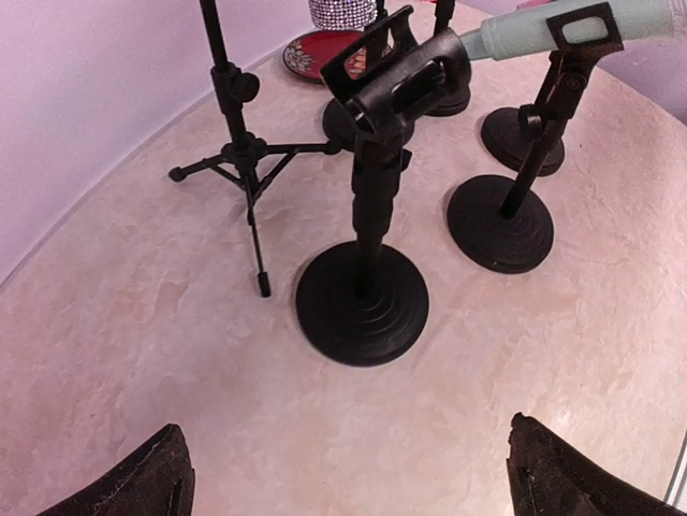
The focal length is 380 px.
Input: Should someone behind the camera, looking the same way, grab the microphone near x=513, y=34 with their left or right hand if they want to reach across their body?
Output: Left
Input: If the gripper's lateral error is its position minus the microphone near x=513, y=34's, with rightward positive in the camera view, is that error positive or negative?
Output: Negative
